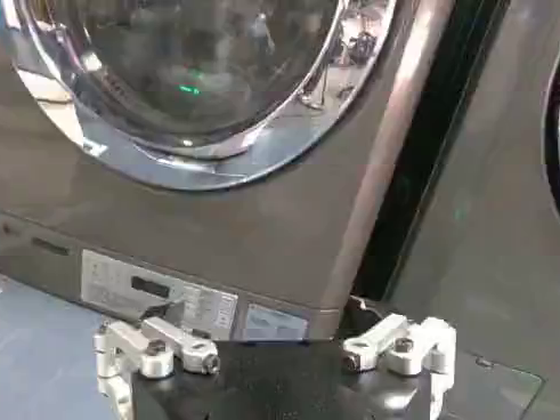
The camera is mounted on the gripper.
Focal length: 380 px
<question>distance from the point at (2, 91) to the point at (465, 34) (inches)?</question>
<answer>28.0 inches</answer>
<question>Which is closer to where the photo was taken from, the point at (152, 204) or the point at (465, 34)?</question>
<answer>the point at (465, 34)</answer>
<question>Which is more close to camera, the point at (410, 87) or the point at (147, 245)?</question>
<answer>the point at (410, 87)</answer>
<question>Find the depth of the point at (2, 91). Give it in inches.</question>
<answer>23.4 inches</answer>
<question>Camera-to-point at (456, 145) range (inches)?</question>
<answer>21.5 inches</answer>
